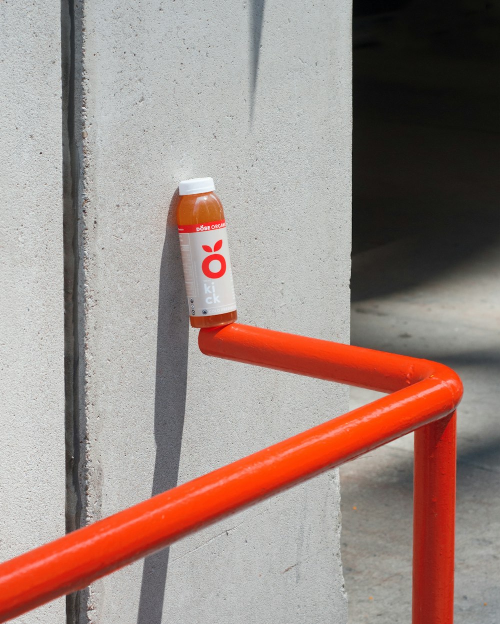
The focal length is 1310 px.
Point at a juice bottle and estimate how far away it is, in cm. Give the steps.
Location: (205, 255)
Edge pixels: (195, 177), (214, 326)
Size in the image = sqrt((214 - 195)^2 + (326 - 177)^2) = 150 px
Physical size ≈ 18.8 cm
Depth = focal length * physical size / size in the image = 1310 * 18.8 / 150 = 164.2 cm
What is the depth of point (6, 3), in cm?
147.8
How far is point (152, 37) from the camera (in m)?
1.630
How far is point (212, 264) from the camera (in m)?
1.634
